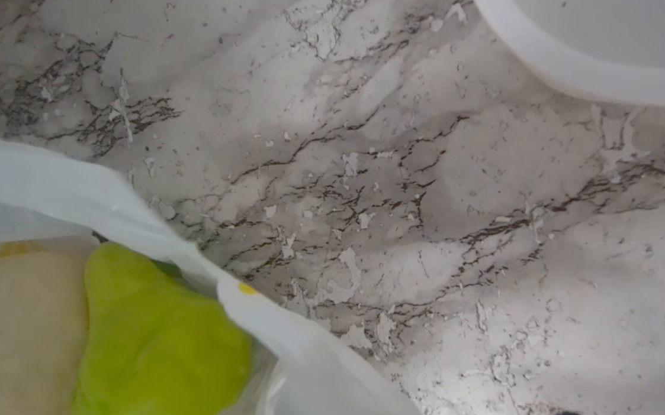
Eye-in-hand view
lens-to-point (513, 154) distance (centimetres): 15.8
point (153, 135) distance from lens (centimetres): 23.9
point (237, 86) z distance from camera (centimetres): 21.6
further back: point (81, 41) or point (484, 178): point (81, 41)
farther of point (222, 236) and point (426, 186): point (222, 236)
